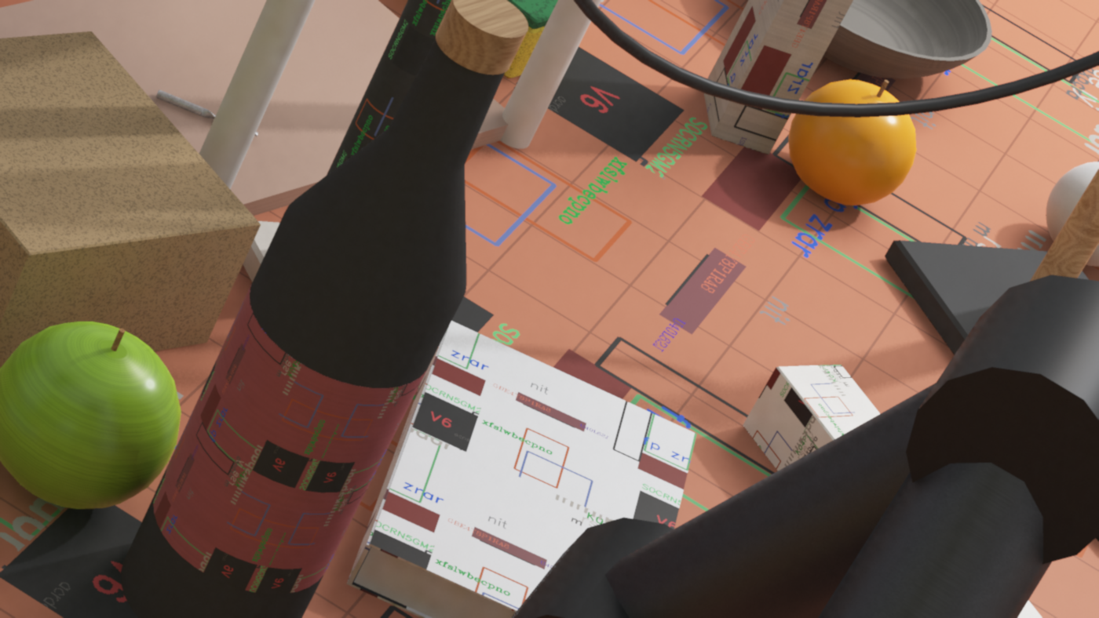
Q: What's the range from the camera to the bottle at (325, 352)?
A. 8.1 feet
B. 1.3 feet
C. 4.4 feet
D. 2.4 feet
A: C
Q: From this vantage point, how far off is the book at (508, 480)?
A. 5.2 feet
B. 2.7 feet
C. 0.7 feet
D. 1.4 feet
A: A
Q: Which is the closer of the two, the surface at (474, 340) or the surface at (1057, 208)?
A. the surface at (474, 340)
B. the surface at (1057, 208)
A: A
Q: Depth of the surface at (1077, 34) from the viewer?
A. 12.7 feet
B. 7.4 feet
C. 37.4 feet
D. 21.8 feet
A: B
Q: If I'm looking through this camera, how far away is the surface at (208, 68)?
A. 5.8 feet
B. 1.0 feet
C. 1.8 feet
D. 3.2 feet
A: A
